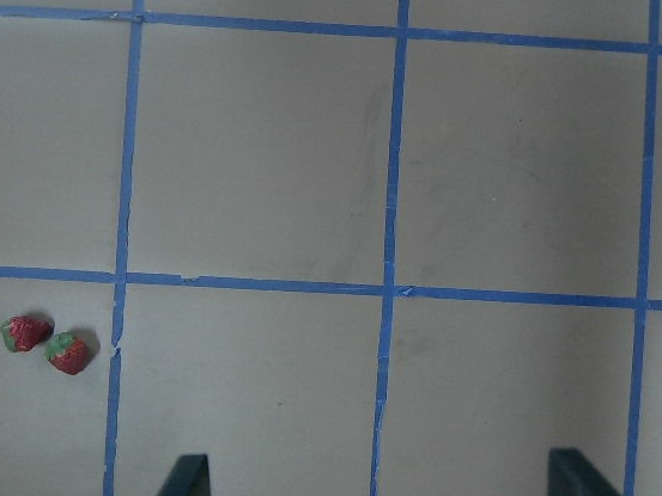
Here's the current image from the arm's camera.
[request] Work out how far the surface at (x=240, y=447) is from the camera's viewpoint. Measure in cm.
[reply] I'd estimate 49.9 cm.
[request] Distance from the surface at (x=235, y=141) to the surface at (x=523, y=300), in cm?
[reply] Straight line: 30.3 cm.
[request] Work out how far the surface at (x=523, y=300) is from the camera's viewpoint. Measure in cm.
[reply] It's roughly 51.1 cm from the lens.
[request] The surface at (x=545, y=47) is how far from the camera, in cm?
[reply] It's about 52.1 cm away.
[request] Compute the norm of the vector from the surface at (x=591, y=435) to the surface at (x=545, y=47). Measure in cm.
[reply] Around 36.4 cm, point to point.
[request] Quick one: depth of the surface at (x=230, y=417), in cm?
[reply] 50.0 cm, roughly.
